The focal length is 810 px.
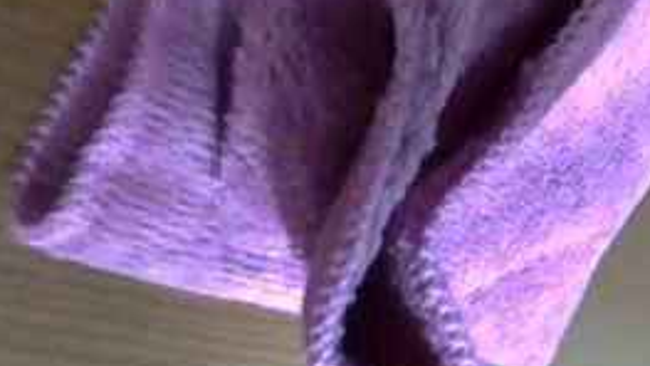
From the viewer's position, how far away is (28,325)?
0.14 meters

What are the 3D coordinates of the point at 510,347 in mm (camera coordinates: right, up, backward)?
(42, -37, -186)

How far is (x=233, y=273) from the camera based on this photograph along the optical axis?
0.14m

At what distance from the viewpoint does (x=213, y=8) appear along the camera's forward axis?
0.12 meters

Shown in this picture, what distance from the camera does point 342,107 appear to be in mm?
113

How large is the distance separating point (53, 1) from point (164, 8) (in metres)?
0.02

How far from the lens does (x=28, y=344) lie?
14.7 centimetres

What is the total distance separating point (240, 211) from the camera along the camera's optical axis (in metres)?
0.13

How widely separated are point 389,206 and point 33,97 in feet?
0.21

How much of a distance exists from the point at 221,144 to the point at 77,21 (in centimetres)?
3.1

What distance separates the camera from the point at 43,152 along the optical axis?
127 mm

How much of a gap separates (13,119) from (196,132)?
0.03 m

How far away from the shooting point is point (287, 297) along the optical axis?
152 millimetres

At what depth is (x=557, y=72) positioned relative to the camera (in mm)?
117

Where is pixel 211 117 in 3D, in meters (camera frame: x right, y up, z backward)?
(-0.018, 0.010, -0.125)

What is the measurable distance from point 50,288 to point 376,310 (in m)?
0.06

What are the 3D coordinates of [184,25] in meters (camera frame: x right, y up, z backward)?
(-0.022, 0.024, -0.121)
